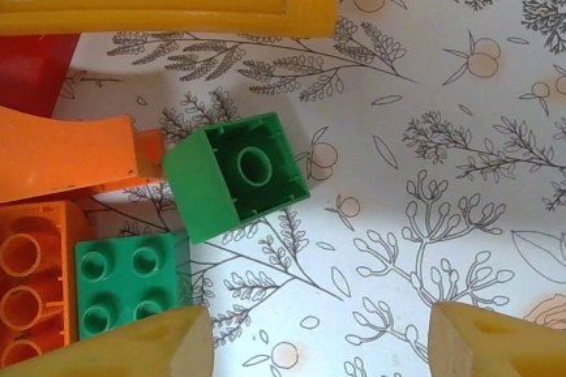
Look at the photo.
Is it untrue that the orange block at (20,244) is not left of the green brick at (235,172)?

yes

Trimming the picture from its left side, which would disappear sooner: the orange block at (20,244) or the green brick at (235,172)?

the orange block

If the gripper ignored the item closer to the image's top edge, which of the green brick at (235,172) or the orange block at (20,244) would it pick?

the orange block

